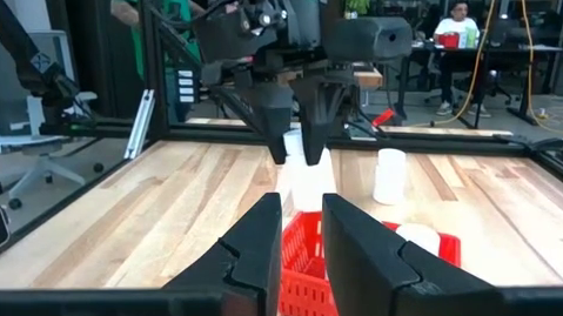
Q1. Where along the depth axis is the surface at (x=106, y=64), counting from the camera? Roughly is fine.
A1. That's 2.9 m.

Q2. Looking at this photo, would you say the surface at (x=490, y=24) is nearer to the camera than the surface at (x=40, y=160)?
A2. Nope

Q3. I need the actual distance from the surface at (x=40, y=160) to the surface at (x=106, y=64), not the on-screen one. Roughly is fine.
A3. Somewhere around 0.9 m.

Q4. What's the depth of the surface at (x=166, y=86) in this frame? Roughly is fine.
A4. It's roughly 0.8 m from the lens.

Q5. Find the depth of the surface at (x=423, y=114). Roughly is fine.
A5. Estimated at 3.7 m.

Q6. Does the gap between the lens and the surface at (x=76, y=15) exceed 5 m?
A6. Nope

